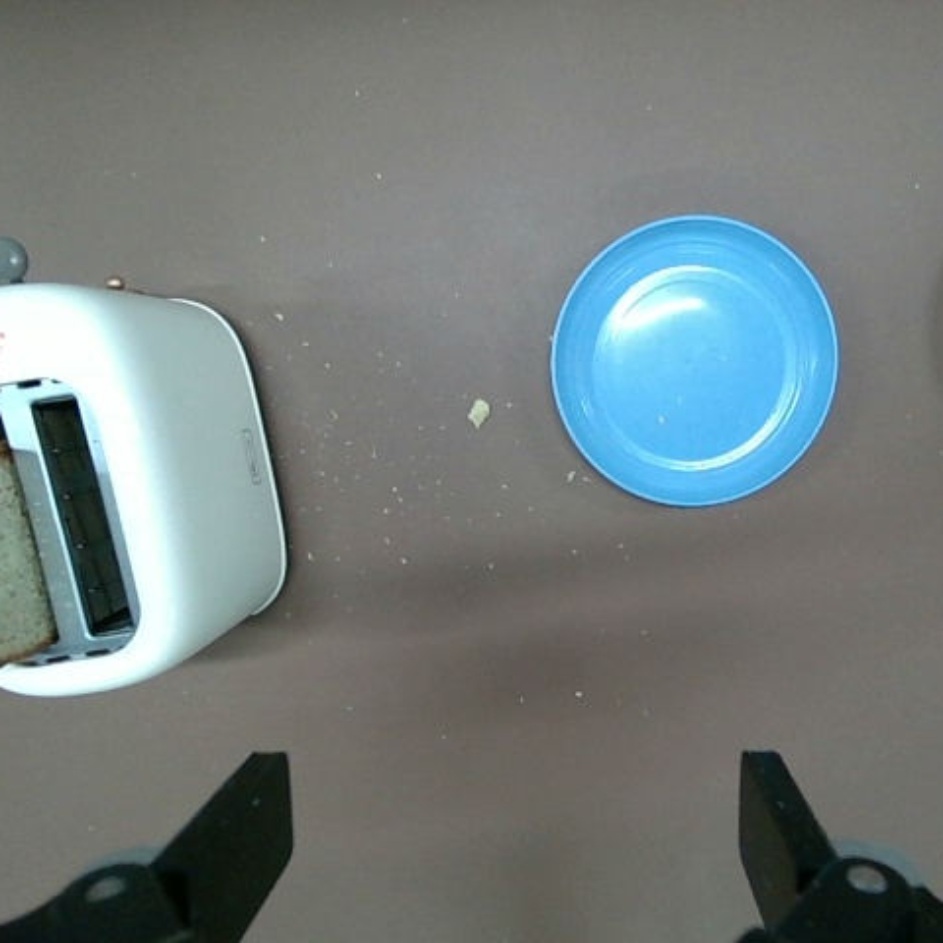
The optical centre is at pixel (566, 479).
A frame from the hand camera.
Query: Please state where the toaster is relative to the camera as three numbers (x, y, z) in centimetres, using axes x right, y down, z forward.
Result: -23.1, -4.1, 39.3
